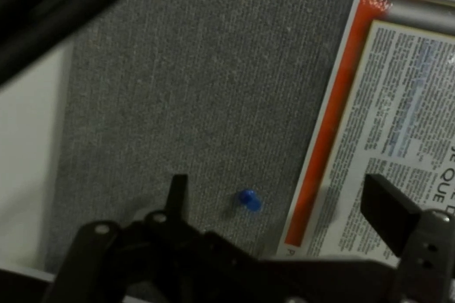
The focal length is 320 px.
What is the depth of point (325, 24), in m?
0.161
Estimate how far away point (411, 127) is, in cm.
16.5
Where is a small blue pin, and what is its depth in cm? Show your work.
Location: (247, 197)
Edges: (241, 191), (259, 209)
Apparent span = √((259 − 241)² + (209 − 191)²) = 25 px
Actual span ≈ 1.4 cm
Depth = focal length × actual span ÷ apparent span = 320 × 1.4 ÷ 25 = 17.9 cm
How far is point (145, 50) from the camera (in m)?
0.175
